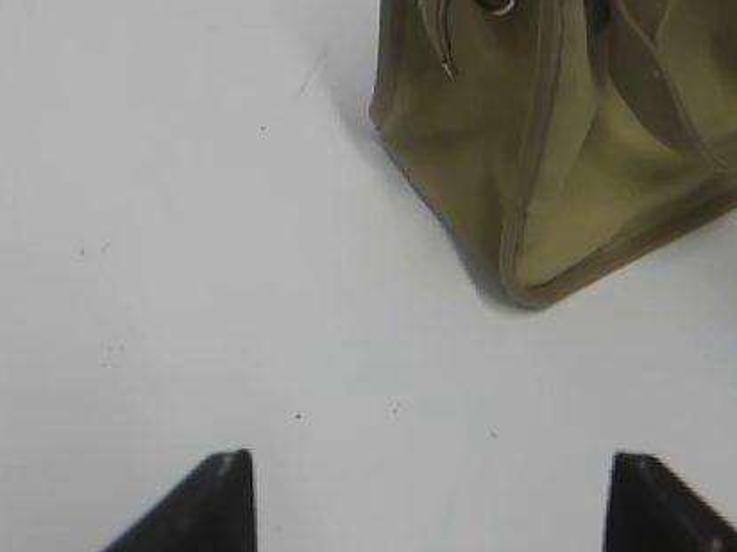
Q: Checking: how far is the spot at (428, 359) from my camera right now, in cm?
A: 39.7cm
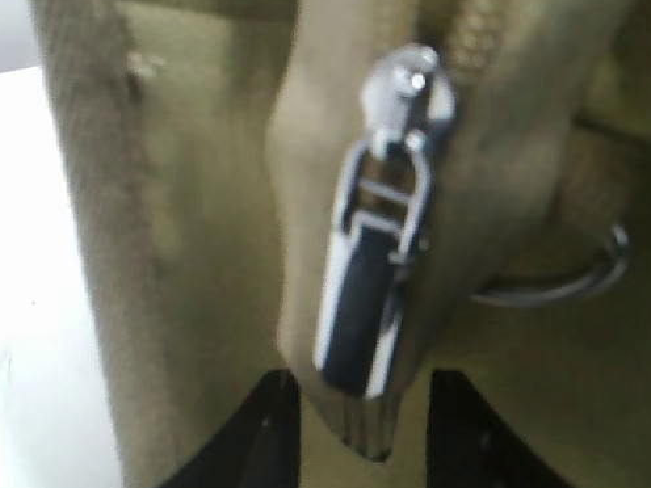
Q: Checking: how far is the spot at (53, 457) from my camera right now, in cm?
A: 19.0cm
